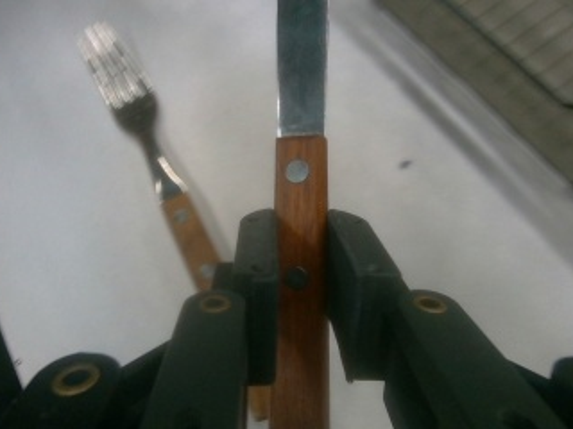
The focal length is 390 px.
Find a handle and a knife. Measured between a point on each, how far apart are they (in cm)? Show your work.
Handle: pixel (181, 213), depth ≈ 16.8 cm
Knife: pixel (299, 388), depth ≈ 8.1 cm
Difference in the image plane ≈ 5.7 cm
Depth difference = 16.8 − 8.1 = 8.7 cm
Total distance = √(difference in the image plane² + depth difference²) = √(5.7² + 8.7²) = 10.4 cm
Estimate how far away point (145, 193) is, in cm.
18.7
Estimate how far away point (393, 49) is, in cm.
19.4
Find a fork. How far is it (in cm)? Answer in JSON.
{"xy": [120, 77], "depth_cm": 20.9}
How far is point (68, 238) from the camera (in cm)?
18.5
